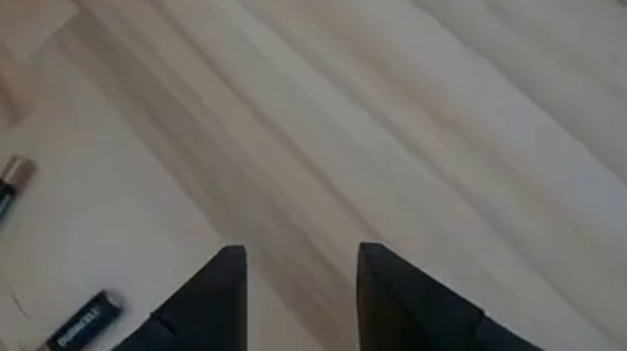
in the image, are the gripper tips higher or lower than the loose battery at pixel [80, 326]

higher

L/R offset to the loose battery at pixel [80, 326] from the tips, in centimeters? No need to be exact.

left 8

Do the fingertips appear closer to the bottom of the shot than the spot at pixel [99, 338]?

no

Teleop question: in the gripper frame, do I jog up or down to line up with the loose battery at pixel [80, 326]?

down

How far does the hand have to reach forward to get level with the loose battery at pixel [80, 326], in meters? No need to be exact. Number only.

0.10

